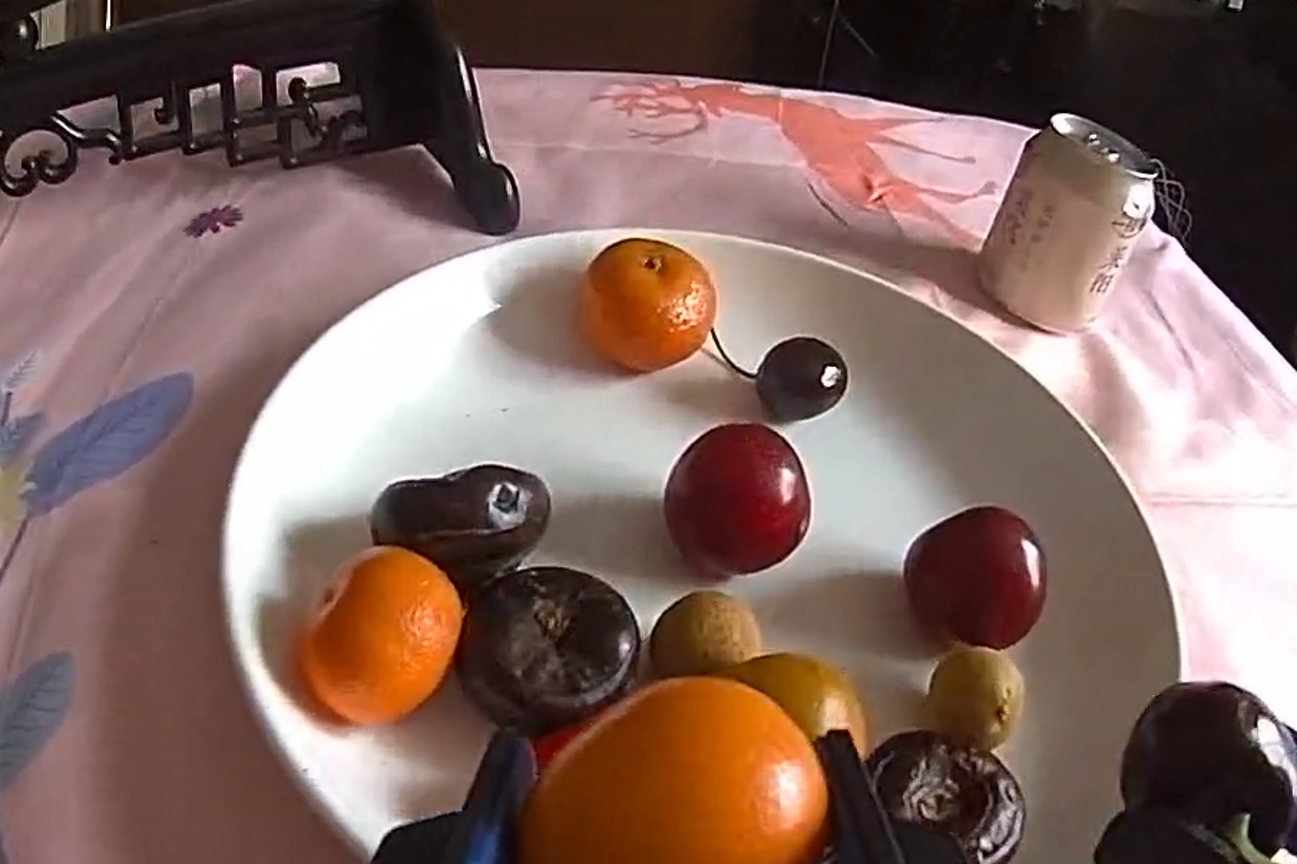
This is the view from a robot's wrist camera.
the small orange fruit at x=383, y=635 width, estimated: 1.2 inches
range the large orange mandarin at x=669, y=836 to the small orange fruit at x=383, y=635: 3.7 inches
